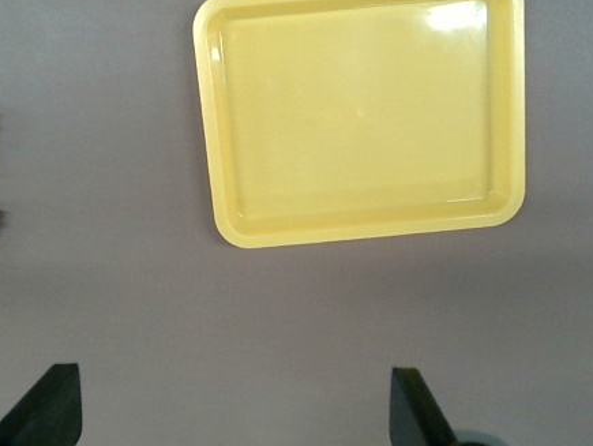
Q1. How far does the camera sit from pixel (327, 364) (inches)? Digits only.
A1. 25.1

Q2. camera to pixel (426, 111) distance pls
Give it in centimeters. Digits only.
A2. 56.9

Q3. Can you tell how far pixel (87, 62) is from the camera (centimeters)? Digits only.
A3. 53.9

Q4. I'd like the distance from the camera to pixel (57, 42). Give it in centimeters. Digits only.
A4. 53.3

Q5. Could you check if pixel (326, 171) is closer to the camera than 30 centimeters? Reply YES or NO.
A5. NO

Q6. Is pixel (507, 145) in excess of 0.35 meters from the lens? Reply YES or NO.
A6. YES

